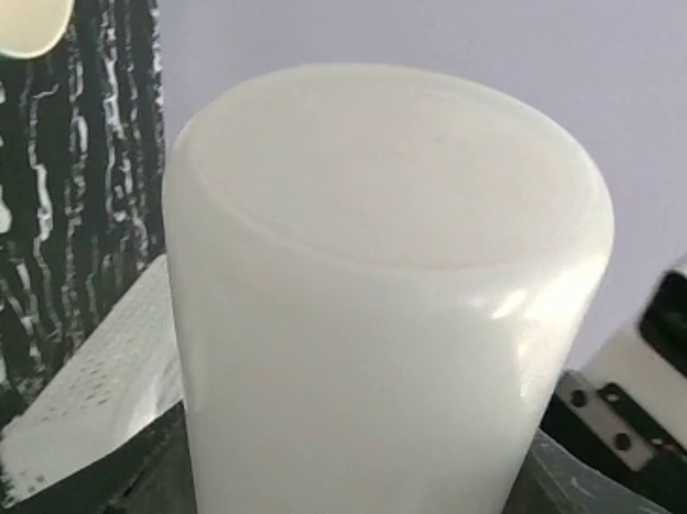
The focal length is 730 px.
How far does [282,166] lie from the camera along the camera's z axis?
0.088m

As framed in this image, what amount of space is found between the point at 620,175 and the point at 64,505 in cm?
70.8

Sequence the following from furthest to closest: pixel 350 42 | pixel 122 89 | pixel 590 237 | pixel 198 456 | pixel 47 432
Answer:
pixel 350 42
pixel 122 89
pixel 47 432
pixel 198 456
pixel 590 237

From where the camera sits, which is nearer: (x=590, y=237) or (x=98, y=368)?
(x=590, y=237)

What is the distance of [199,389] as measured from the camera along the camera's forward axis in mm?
99

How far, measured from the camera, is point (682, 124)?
0.708 m

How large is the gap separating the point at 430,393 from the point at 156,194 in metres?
0.647

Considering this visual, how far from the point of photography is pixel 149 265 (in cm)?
66.6

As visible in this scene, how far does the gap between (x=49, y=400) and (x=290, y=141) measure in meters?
0.428

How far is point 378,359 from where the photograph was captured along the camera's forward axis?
0.267ft

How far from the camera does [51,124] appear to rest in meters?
0.538

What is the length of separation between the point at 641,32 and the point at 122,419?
0.605 meters

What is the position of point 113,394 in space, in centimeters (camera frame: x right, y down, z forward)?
(-13.2, 7.9, 41.6)

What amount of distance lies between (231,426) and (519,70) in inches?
27.66

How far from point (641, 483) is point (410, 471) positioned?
161 mm

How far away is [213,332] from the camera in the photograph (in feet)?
0.293

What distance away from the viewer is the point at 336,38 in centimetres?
77.8

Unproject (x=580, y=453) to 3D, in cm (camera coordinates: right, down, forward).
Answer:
(8.1, 6.7, 24.1)

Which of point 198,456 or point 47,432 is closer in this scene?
point 198,456

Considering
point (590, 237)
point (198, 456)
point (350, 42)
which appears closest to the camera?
point (590, 237)

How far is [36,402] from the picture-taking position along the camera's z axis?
0.472 metres

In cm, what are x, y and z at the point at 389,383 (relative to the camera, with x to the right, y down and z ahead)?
(0.5, 1.5, 8.3)

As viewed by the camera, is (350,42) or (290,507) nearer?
(290,507)
